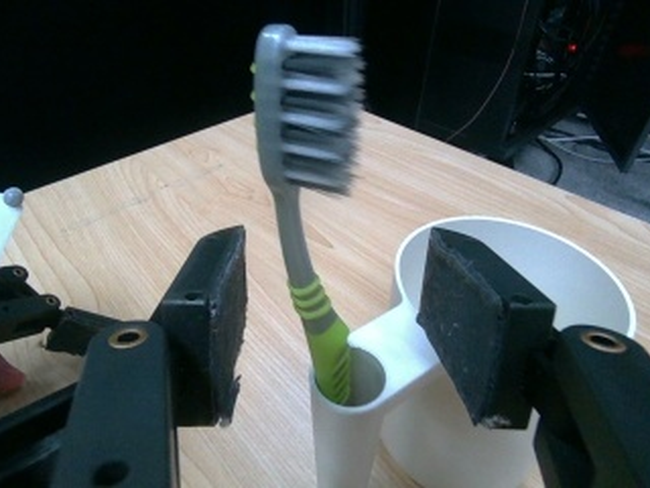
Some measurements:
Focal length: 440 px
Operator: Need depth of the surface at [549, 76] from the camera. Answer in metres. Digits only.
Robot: 1.562
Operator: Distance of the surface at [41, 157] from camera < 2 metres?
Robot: Yes
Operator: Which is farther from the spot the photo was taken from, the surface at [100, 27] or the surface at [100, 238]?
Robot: surface at [100, 27]
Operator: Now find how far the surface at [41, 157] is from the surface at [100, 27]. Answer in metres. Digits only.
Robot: 0.234
